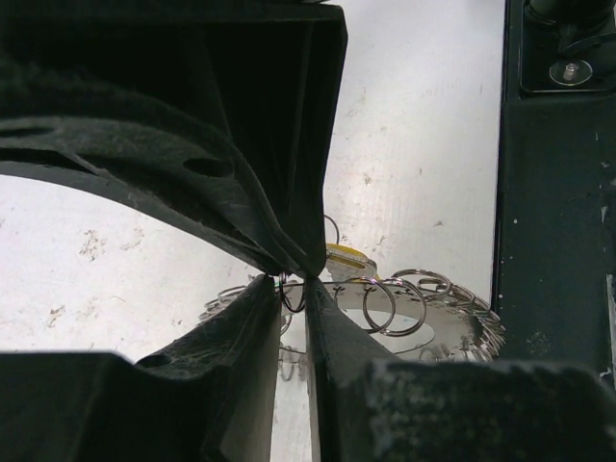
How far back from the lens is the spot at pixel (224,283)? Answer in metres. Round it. approximately 0.33 m
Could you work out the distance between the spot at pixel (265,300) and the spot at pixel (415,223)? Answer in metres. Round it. approximately 0.22 m
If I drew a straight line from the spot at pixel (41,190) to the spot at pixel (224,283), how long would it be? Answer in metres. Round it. approximately 0.27 m
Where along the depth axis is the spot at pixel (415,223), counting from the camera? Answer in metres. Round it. approximately 0.31 m
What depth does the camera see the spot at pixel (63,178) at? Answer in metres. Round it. approximately 0.08 m
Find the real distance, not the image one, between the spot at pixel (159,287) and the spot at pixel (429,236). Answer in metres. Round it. approximately 0.22 m
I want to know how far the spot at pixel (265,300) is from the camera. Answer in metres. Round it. approximately 0.12 m
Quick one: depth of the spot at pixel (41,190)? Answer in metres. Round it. approximately 0.46 m
